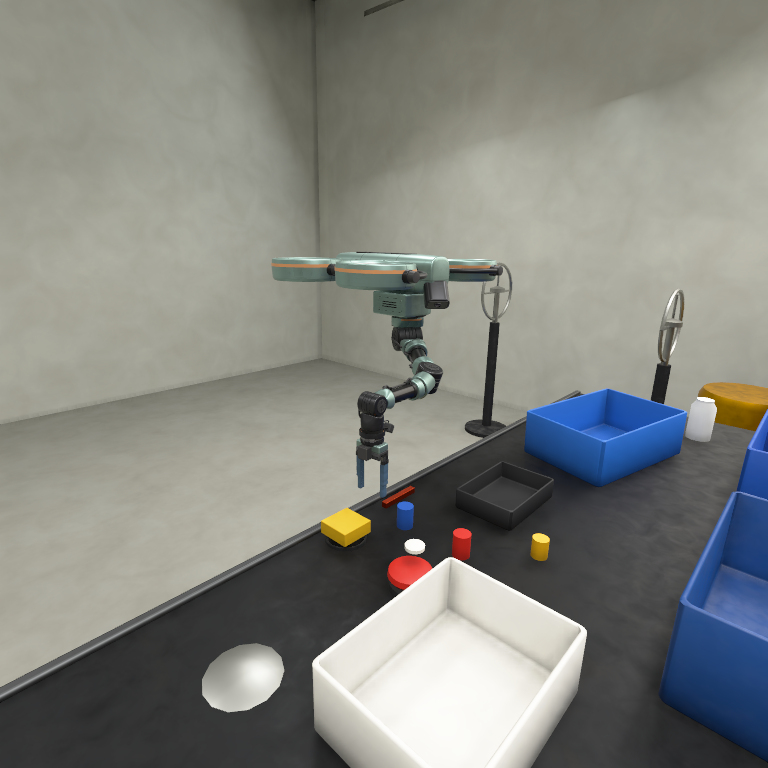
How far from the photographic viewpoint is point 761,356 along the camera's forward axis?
3.389 metres

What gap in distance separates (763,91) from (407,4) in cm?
330.1

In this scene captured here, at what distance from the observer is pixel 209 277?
5312 mm

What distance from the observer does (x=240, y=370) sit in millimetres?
5837

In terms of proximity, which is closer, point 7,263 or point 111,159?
point 7,263

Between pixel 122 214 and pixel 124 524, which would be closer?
pixel 124 524

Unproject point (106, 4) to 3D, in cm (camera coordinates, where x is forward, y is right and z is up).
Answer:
(414.0, -237.6, 324.9)

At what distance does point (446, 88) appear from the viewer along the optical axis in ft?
15.188

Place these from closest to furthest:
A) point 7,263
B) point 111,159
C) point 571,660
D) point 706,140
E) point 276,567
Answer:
1. point 571,660
2. point 276,567
3. point 706,140
4. point 7,263
5. point 111,159

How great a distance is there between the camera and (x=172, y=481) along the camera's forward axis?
3268 millimetres

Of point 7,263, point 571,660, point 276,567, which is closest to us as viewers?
point 571,660

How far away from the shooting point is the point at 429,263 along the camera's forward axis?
156.5 cm

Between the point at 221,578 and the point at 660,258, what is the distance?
3.860 meters

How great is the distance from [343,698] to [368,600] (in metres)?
0.357

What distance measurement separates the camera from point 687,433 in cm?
192.4

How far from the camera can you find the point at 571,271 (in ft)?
13.671

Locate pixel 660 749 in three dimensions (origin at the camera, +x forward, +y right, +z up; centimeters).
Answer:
(73.3, 41.9, -55.4)

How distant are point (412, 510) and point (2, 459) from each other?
3.670 meters

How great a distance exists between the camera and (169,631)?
938 millimetres

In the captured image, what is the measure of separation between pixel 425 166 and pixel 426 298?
3.930 metres

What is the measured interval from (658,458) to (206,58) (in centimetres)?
544.3

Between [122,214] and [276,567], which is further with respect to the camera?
[122,214]

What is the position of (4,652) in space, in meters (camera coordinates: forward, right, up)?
(1.910, -1.499, -1.060)
